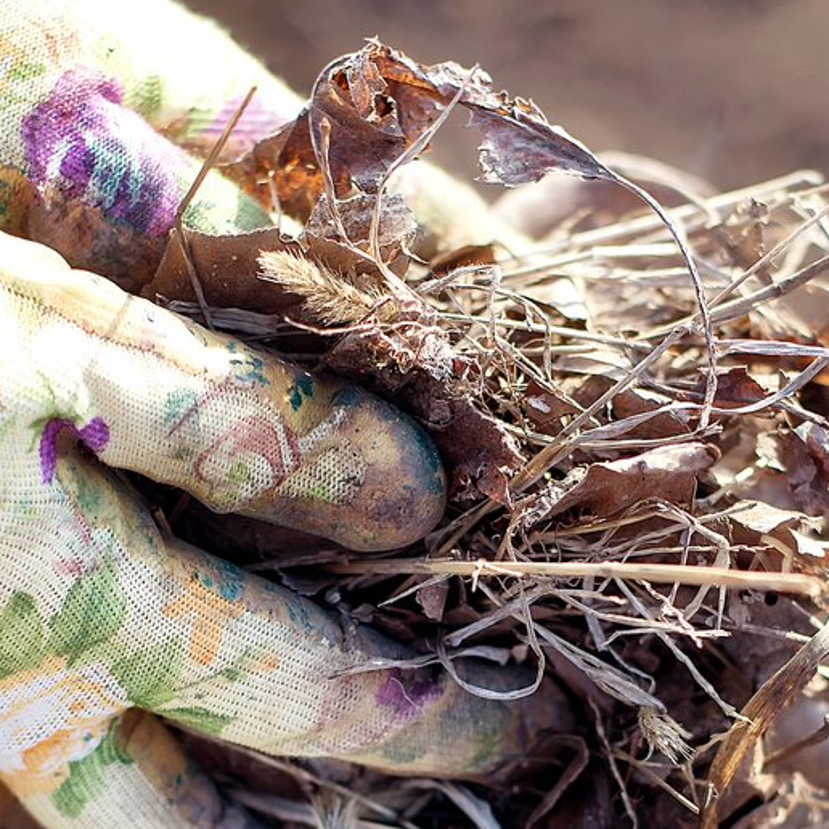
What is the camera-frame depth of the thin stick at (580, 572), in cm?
68.9
